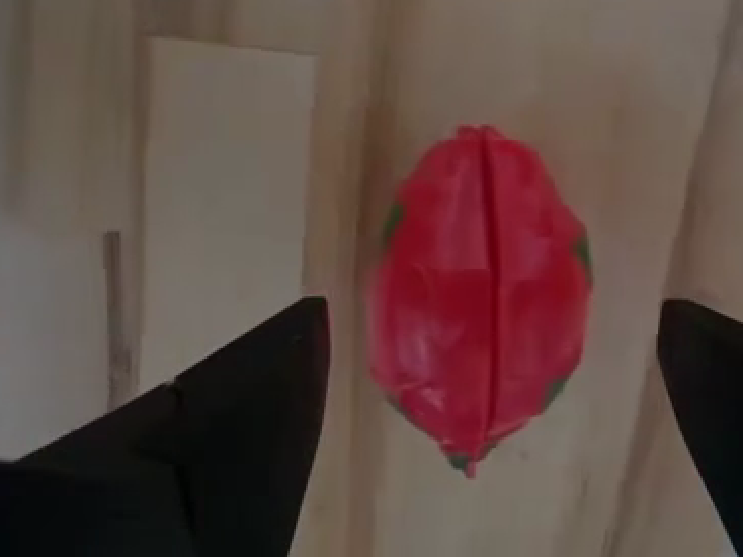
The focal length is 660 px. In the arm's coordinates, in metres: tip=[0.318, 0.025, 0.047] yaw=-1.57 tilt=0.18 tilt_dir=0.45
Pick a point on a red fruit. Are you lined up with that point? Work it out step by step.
Red fruit: pixel (482, 294)
Spot straight below the gripper: (495, 318)
Error right in the image ≈ -0.002 m
Error up in the image ≈ 0.005 m
Image right, in the arm's axes = (cos(yaw), sin(yaw)) = (cos(-1.57), sin(-1.57)) = (0.001, -1.000)
Image up, in the arm's axes = (-sin(yaw), cos(yaw)) = (1.000, 0.001)
Move = error right × image right + error up × image up = -0.002 × (0.001, -1.000) + 0.005 × (1.000, 0.001) = (0.005, 0.002) m
Target = tip + move = (0.318, 0.025) + (0.005, 0.002) = (0.323, 0.027) m
Distance to move = √(0.005² + 0.002²) = 0.005 m
Lined up (within 0.02 m)? 0.005 < 0.02, so yes
